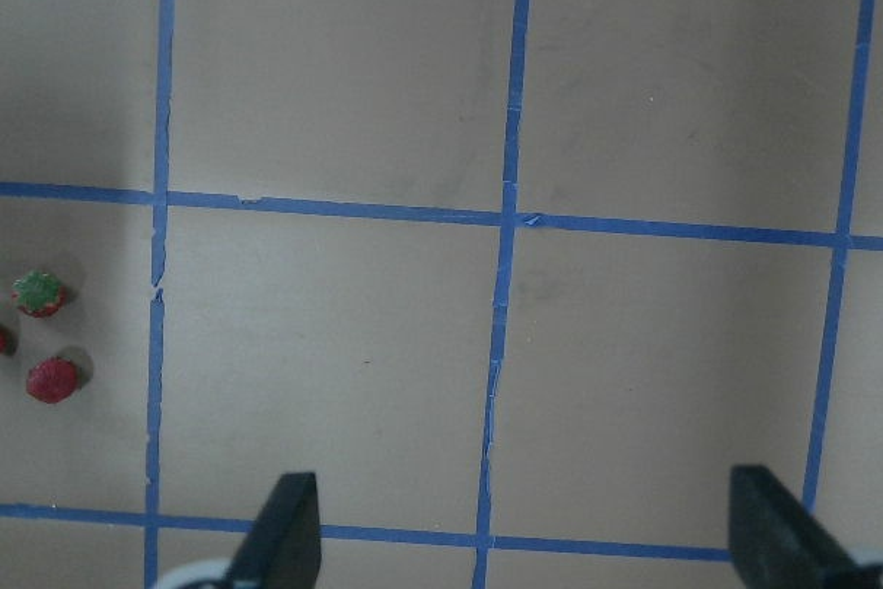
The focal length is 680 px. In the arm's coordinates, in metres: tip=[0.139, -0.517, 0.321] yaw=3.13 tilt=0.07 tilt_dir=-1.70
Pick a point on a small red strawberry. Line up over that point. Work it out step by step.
Small red strawberry: pixel (53, 378)
Going straight down, the gripper lands at: (486, 307)
Offset right in the picture ≈ -0.302 m
Offset up in the picture ≈ -0.040 m
Picture right, in the arm's axes = (cos(yaw), sin(yaw)) = (cos(3.13), sin(3.13)) = (-1.000, 0.012)
Picture up, in the arm's axes = (-sin(yaw), cos(yaw)) = (-0.012, -1.000)
Move = offset right × picture right + offset up × picture up = -0.302 × (-1.000, 0.012) + (-0.040) × (-0.012, -1.000) = (0.302, 0.036) m
Goal = tip + move = (0.139, -0.517) + (0.302, 0.036) = (0.441, -0.481) m
Length of the move = √(0.302² + 0.036²) = 0.304 m
Lined up before the move (within 0.02 m)? 0.304 ≥ 0.02, so no
